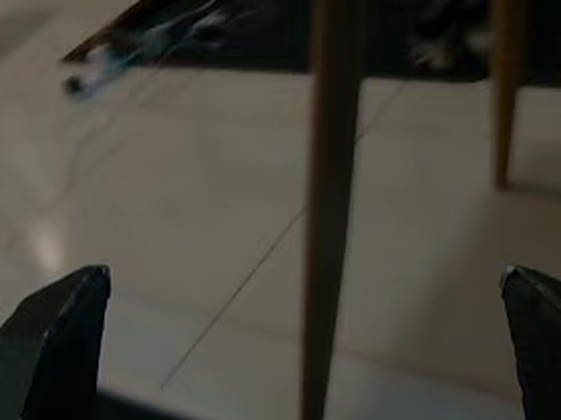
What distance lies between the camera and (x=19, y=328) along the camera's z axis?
90 millimetres

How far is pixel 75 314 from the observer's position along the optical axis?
0.308ft

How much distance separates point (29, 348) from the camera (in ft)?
0.28

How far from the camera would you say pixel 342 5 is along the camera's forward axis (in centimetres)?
70.6
